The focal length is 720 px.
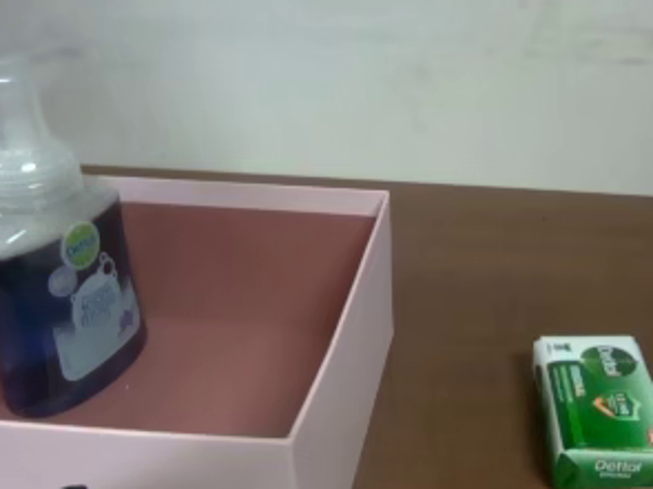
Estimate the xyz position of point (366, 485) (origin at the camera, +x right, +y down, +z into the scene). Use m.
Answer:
(0.019, 0.109, 0.324)

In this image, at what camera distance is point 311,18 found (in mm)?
591

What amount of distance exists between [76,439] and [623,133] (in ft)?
1.593

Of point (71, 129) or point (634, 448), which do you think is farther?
point (71, 129)

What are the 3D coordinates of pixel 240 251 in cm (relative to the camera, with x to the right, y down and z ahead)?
(-4.6, 0.4, 41.9)

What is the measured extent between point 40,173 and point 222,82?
319 millimetres

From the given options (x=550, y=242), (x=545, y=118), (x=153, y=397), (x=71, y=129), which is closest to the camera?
(x=153, y=397)

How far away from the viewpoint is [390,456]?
338 millimetres

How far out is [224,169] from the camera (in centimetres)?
67.8

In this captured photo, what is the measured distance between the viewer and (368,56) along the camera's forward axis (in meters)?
0.593

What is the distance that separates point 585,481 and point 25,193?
27.7cm

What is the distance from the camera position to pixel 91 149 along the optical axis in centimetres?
70.2

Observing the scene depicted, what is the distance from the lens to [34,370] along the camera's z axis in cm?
37.4

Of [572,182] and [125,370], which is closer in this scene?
[125,370]

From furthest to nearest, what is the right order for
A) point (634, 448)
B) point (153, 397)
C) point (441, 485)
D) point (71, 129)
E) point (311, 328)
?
1. point (71, 129)
2. point (311, 328)
3. point (153, 397)
4. point (441, 485)
5. point (634, 448)

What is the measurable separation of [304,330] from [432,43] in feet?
0.896

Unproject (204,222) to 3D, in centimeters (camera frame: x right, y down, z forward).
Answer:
(-6.4, -1.2, 41.4)

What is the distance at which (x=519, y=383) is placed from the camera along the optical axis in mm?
376

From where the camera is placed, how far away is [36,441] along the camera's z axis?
24.1cm

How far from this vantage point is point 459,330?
0.426 meters

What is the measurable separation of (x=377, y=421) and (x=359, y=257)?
0.301ft

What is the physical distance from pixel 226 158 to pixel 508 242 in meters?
0.276

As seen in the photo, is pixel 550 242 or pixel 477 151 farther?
pixel 477 151
